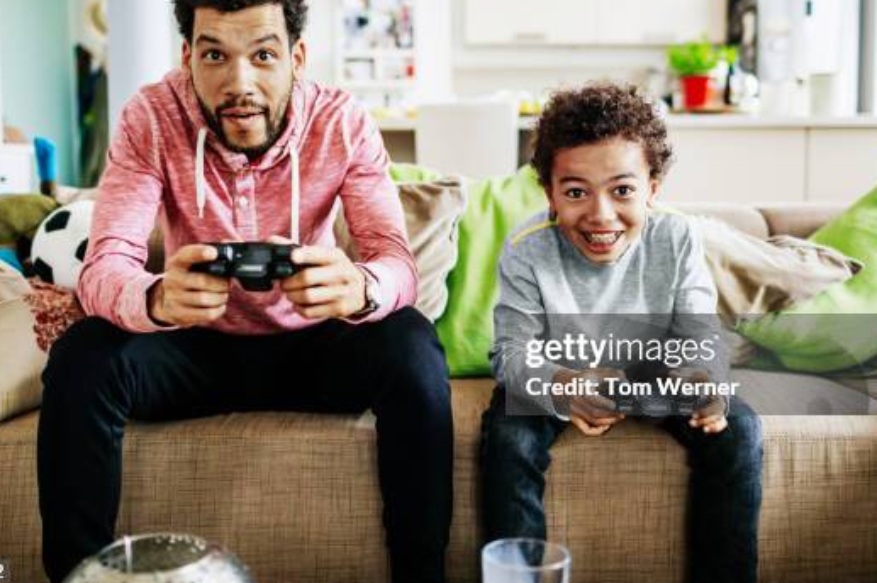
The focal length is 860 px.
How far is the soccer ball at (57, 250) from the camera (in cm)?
154.8
